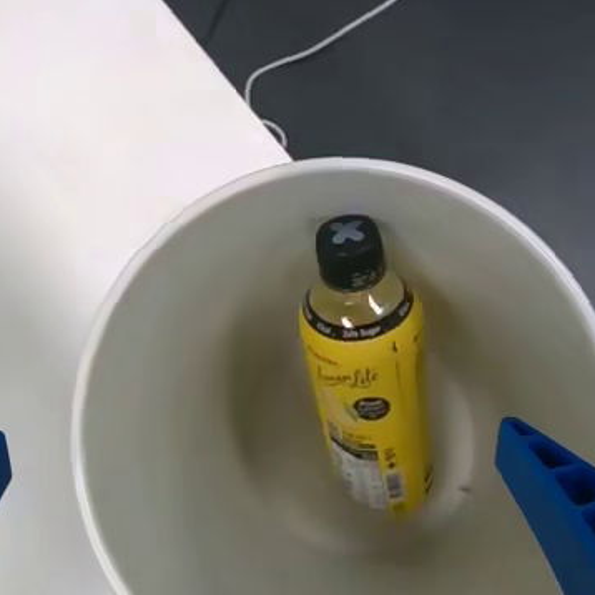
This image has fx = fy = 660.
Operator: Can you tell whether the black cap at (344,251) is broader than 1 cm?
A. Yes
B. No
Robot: A
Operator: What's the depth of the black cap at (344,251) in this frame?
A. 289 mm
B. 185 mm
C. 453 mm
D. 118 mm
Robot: A
